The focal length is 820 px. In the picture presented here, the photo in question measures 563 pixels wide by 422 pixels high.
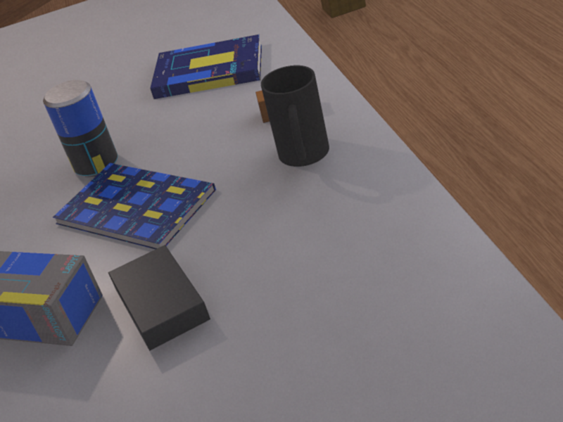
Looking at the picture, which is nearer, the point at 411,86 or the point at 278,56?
the point at 278,56

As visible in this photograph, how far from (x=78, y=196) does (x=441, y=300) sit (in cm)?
51.6

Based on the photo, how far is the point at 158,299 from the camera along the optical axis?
0.870 m

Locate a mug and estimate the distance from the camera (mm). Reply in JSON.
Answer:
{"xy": [295, 115], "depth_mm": 983}

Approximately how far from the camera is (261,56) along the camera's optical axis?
1316 mm

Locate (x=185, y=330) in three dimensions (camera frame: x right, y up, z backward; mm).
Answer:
(-102, -126, -861)

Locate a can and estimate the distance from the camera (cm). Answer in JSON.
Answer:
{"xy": [80, 126], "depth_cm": 108.6}

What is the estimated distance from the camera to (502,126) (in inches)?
95.44

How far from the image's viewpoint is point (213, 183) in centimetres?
104.7

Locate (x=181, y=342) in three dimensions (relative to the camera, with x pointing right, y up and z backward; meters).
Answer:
(-0.104, -0.138, -0.853)

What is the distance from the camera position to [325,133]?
1056 millimetres

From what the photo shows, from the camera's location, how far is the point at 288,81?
105.4cm

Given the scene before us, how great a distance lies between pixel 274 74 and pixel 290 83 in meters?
0.026

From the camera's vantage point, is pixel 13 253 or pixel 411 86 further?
pixel 411 86

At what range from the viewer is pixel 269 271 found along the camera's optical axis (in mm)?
913

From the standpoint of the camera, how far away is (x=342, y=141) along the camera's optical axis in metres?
1.082

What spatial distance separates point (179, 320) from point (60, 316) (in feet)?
0.416

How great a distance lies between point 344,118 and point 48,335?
0.493 metres

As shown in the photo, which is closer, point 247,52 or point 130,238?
point 130,238

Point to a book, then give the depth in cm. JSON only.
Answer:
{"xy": [135, 205], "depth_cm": 104.2}
